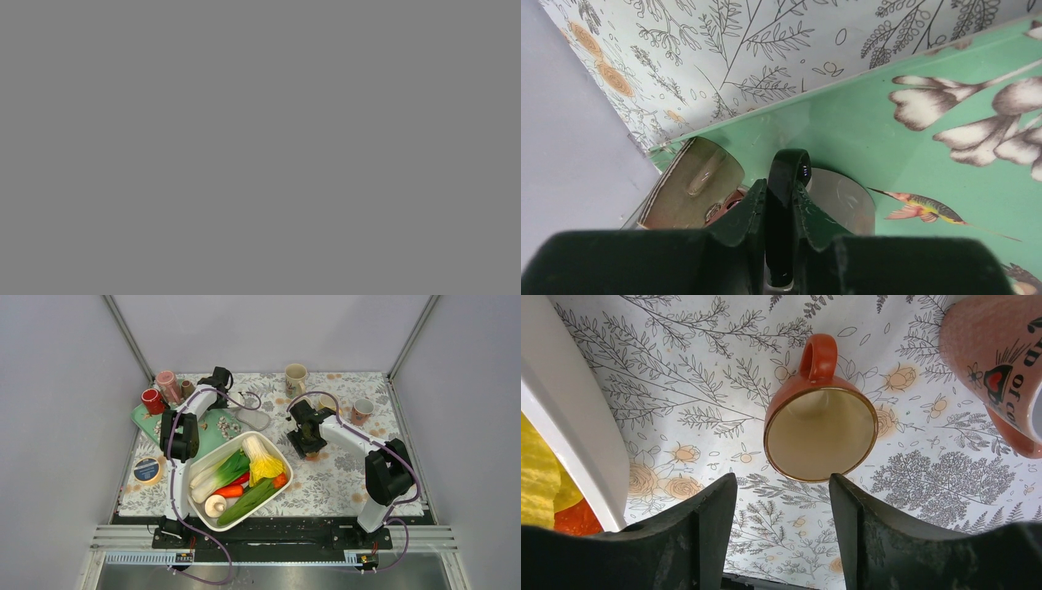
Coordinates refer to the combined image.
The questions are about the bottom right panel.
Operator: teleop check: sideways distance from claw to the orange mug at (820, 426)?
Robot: Just about 2.4 centimeters right.
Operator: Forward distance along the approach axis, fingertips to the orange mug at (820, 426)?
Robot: About 3.8 centimeters along the axis.
